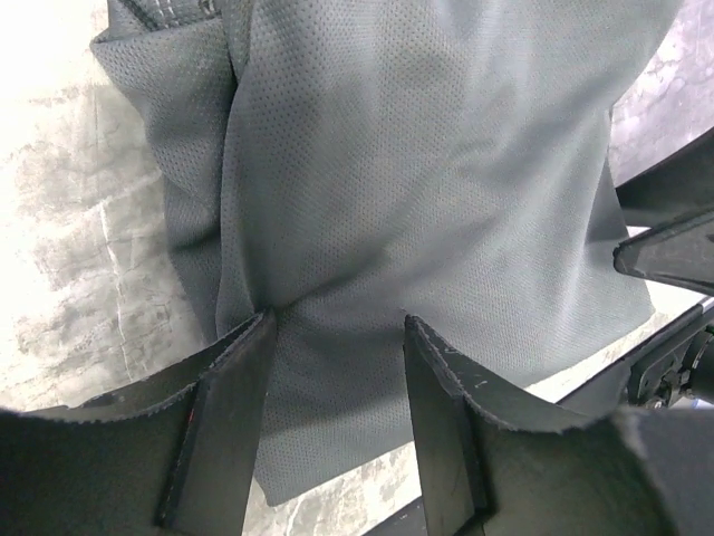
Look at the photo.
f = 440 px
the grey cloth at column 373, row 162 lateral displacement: Right: 0.011 meters.
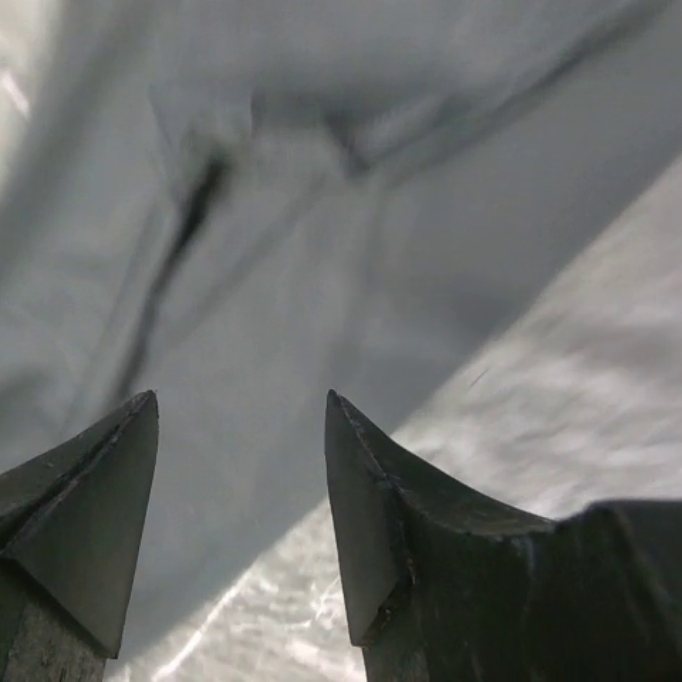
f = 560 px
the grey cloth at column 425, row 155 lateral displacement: Right: 0.064 meters.
